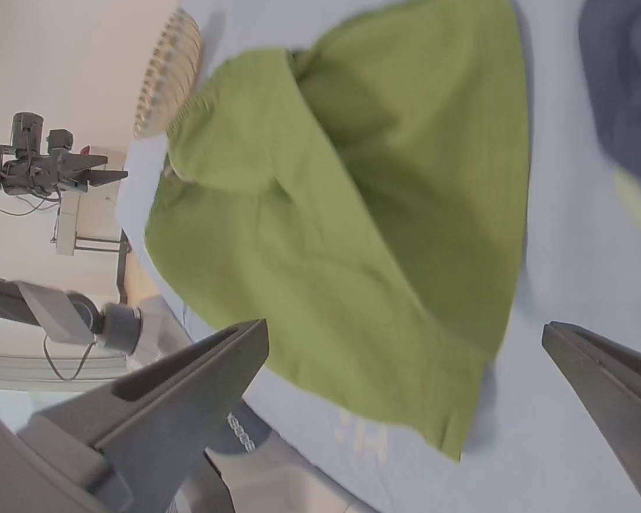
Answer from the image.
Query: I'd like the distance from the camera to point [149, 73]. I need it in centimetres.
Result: Depth: 59.8 cm.
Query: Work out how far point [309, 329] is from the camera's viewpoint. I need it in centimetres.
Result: The depth is 22.3 cm.
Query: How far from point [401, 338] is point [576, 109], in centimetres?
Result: My estimate is 15.5 cm.
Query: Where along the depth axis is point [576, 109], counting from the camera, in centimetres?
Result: Somewhere near 9.8 cm.
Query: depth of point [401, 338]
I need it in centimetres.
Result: 17.2 cm, roughly.
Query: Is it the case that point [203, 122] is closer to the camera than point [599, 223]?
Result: nope
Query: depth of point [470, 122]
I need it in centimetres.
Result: Approximately 13.7 cm.
